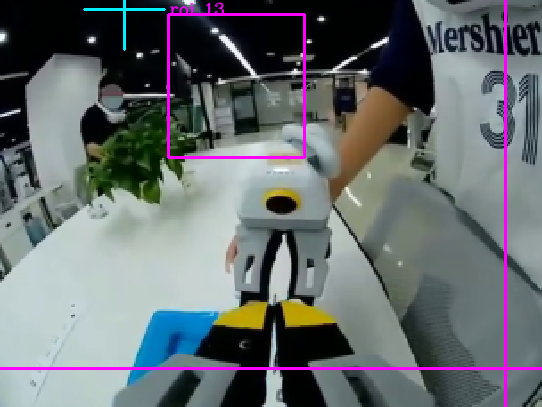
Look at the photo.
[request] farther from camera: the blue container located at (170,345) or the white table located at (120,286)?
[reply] white table
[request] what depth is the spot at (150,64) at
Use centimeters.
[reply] 324.6
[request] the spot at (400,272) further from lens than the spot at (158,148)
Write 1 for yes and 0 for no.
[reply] 0
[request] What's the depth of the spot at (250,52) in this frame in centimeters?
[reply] 412.5
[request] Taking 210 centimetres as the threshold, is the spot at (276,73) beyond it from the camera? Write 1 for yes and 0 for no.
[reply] 1
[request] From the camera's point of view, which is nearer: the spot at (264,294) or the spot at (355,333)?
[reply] spot at (264,294)
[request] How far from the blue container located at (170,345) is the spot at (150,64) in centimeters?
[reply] 471.3
